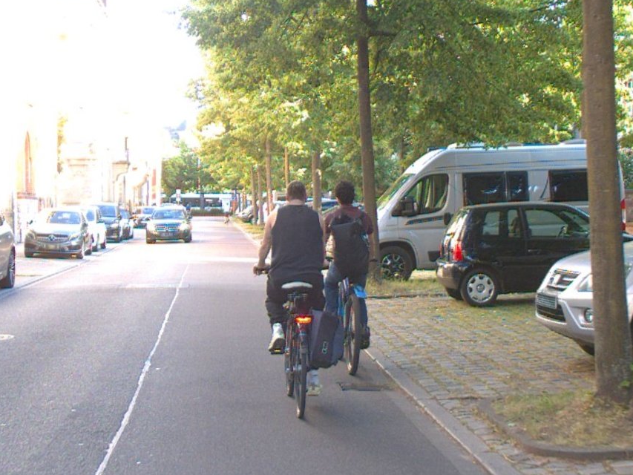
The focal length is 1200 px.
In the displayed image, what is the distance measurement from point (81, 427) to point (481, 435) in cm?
280

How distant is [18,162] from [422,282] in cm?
2862

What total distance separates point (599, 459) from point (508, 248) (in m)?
10.4

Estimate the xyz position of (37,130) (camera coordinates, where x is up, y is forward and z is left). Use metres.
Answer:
(4.27, 49.91, 11.73)

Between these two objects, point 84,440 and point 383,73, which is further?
point 383,73

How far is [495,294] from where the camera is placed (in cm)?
1763

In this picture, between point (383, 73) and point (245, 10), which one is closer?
point (245, 10)

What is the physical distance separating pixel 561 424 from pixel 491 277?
963 centimetres

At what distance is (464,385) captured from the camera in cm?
1040

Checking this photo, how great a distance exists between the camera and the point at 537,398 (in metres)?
8.98

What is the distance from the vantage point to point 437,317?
1618 cm

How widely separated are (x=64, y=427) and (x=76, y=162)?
68654 mm

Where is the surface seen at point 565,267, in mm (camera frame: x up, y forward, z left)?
(-268, 11320, -2329)

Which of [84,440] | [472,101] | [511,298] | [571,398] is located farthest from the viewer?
[472,101]

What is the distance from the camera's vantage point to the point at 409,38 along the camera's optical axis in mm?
19025

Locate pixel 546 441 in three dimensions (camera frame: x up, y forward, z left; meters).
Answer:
(-1.23, 7.69, -1.45)

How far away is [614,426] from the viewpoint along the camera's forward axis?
7.82m

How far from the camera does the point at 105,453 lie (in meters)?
7.60

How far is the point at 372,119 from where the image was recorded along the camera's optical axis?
2124 cm

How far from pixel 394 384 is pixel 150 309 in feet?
25.0

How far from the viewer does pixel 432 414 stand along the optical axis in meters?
9.25

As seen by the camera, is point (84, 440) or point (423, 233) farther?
point (423, 233)

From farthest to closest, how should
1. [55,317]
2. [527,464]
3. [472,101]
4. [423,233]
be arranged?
[423,233]
[472,101]
[55,317]
[527,464]
